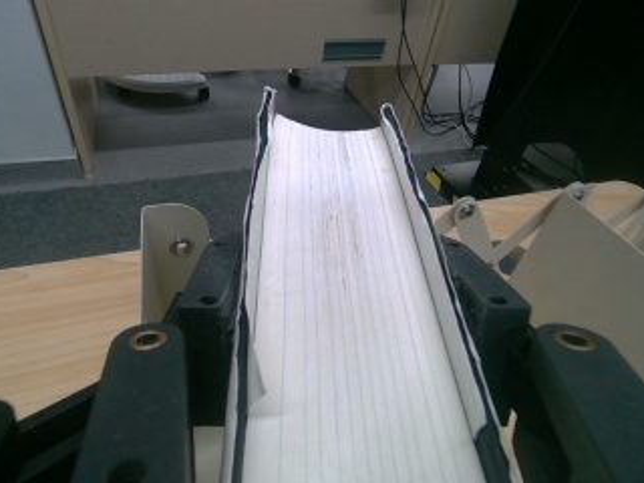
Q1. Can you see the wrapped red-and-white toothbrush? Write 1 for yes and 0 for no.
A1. 0

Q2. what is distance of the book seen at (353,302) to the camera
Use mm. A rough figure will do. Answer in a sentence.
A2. Seen from the camera, the book seen at (353,302) lies at a depth of 88 millimetres.

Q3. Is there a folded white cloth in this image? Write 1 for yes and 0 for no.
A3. 0

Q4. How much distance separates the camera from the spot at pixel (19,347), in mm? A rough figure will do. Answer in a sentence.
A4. The camera is separated from the spot at pixel (19,347) by 286 millimetres.

